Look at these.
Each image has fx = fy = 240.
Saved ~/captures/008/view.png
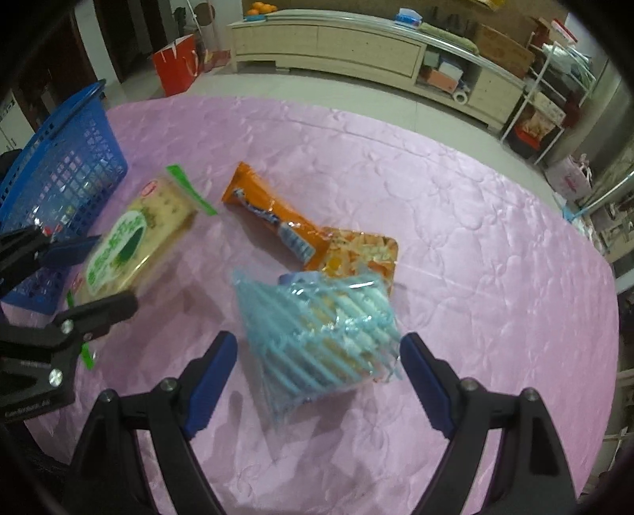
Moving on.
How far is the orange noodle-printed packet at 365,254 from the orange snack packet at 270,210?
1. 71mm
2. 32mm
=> 1
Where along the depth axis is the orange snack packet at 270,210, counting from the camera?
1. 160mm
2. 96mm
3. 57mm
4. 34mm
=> 1
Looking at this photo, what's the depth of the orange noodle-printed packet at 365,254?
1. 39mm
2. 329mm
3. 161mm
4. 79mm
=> 3
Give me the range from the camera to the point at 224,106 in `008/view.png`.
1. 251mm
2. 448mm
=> 1
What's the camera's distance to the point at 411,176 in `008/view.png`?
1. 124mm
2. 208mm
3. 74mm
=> 2
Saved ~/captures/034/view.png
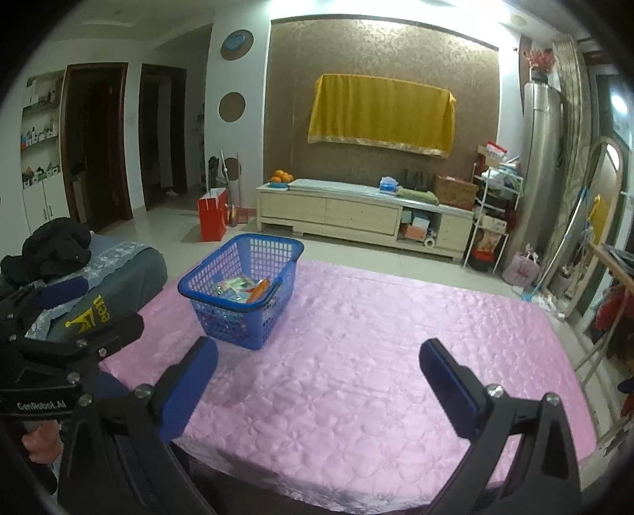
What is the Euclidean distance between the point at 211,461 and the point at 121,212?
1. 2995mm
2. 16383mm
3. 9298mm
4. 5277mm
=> 1
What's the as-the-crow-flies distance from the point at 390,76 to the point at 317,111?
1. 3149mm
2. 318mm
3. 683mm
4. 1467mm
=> 3
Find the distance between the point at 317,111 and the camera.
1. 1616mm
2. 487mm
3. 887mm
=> 1
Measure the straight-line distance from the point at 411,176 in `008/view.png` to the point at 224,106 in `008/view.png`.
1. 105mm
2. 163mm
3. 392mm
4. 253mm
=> 4
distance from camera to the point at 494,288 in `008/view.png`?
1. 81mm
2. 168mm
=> 2
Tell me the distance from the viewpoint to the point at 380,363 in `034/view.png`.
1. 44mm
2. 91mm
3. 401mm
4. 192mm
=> 3
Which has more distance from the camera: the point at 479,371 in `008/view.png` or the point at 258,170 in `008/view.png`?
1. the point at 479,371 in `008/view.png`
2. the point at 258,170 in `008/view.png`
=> 2
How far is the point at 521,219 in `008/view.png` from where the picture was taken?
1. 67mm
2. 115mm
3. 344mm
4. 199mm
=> 4
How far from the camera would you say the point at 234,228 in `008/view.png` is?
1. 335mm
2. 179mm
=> 2
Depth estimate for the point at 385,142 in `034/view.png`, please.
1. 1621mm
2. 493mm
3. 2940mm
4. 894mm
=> 1
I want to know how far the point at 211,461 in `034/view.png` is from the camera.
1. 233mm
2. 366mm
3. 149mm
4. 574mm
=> 1
